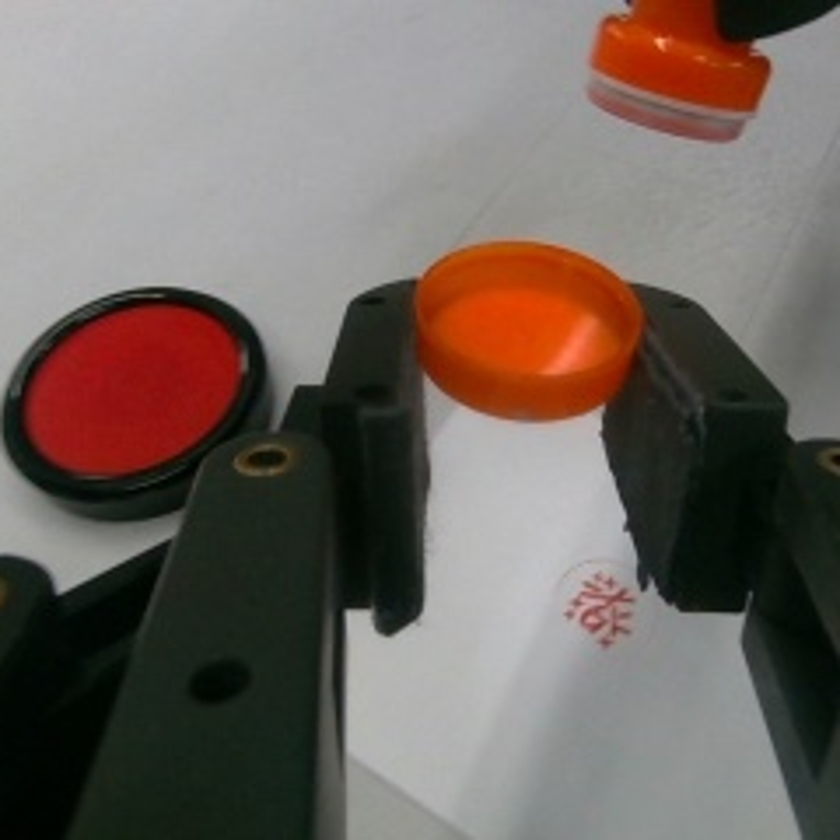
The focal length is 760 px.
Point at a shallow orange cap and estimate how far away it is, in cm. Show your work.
Position in the image: (530, 323)
Edges: (418, 332), (642, 332)
Apparent size = 642 − 418 = 224 px
Real size ≈ 2.5 cm
Depth = focal length × real size ÷ apparent size = 760 × 2.5 ÷ 224 = 8.5 cm
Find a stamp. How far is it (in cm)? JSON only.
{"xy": [677, 71], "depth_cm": 10.5}
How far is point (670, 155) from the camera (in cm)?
26.8
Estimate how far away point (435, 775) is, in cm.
15.7
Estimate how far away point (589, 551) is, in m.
0.185
